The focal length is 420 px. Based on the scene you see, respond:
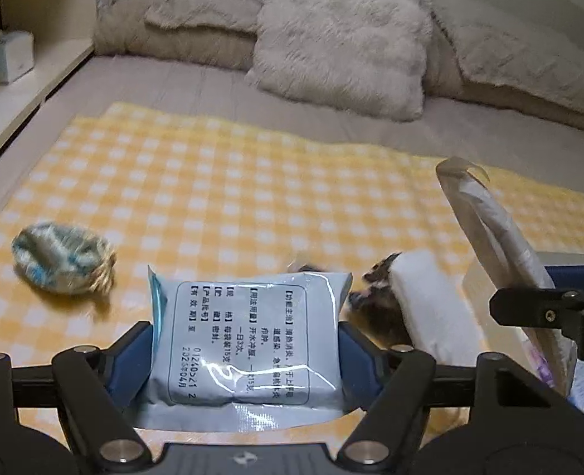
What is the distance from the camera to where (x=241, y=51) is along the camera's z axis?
31.85 inches

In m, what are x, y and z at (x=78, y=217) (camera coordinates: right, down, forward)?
(-0.219, -0.020, 0.390)

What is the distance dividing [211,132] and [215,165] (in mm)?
90

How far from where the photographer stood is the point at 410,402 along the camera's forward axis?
7.8 centimetres

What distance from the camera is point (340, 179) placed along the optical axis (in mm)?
572

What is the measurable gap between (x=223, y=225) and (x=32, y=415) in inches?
10.91

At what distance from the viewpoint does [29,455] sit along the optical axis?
0.050m

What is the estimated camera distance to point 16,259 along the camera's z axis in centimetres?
29.4

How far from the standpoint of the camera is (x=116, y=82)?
2.183 ft

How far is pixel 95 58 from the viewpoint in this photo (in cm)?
75.5

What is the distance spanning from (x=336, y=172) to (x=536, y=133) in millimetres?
677

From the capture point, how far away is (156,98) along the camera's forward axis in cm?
65.0

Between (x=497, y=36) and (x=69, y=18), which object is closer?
(x=69, y=18)

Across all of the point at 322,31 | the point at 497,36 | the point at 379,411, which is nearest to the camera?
the point at 379,411

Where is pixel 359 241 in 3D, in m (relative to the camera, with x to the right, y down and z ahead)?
(0.079, 0.005, 0.483)

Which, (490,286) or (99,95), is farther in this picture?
(99,95)

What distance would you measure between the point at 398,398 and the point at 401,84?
30.20 inches
